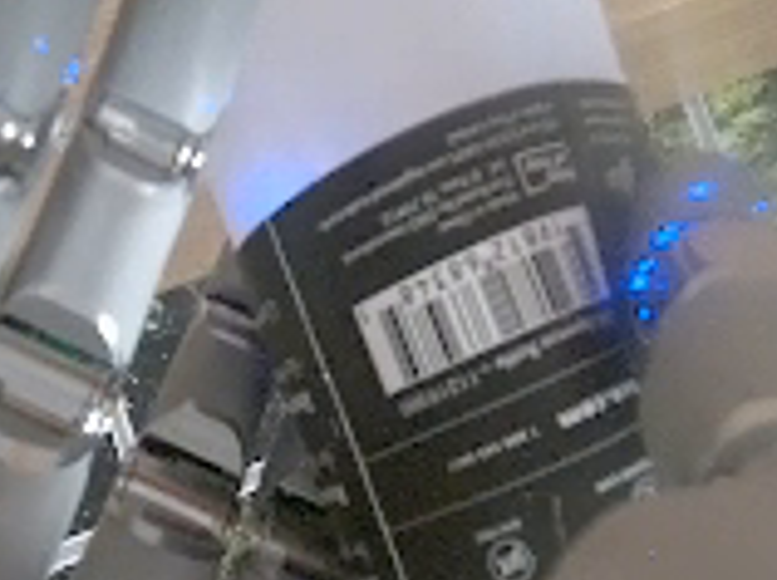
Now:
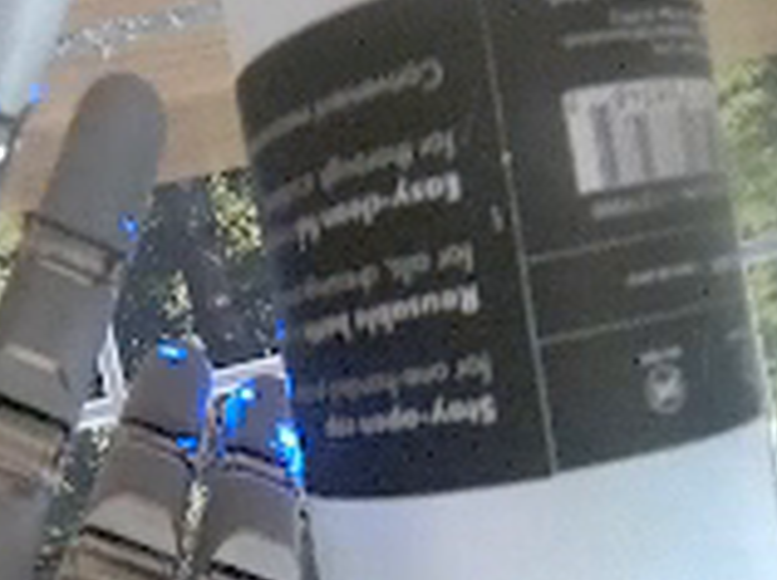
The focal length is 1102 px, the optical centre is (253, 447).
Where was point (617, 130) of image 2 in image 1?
moved
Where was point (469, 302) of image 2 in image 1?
moved
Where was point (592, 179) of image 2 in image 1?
moved
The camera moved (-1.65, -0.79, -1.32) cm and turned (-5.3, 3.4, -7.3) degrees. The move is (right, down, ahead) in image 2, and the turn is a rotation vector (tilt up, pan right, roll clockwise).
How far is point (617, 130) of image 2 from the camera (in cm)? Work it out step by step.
In image 1: it moved, so can't triangulate
Depth ≈ 11.7 cm
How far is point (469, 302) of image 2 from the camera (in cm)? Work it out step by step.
In image 1: it moved, so can't triangulate
Depth ≈ 11.9 cm
